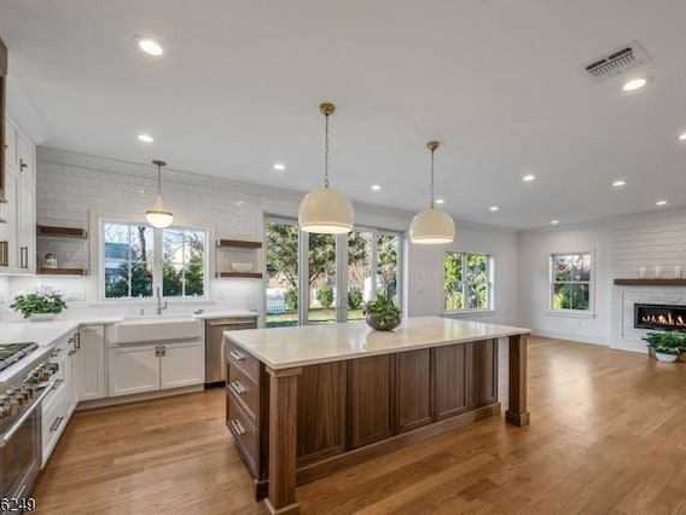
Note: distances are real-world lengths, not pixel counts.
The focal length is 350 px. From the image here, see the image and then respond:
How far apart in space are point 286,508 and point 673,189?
6.23 metres

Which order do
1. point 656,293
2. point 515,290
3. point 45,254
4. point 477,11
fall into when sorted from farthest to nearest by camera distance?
point 515,290 → point 656,293 → point 45,254 → point 477,11

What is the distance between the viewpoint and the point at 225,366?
9.86 ft

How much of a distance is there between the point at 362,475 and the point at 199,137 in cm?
322

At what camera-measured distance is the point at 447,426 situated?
3.09 meters

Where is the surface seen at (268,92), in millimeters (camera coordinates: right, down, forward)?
(-531, -1187, 2554)

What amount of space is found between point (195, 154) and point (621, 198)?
20.4 ft

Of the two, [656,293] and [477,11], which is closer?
[477,11]

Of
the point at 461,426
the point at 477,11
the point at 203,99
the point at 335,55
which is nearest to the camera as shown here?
the point at 477,11

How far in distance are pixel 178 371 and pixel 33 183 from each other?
235 cm

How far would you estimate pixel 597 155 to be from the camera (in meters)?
3.56

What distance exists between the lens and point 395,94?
8.28 feet

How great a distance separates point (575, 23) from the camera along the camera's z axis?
5.74 feet

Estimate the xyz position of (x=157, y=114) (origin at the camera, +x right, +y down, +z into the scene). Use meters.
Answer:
(-1.53, -1.18, 2.97)

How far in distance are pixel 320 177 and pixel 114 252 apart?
8.83ft

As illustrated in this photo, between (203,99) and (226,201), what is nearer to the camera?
(203,99)

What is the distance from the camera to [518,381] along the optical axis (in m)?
3.23

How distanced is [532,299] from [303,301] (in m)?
6.11

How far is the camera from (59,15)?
187cm

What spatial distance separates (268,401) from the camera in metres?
2.31

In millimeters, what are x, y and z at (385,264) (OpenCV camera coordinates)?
(836, 129, 6754)

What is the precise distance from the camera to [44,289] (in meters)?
3.92
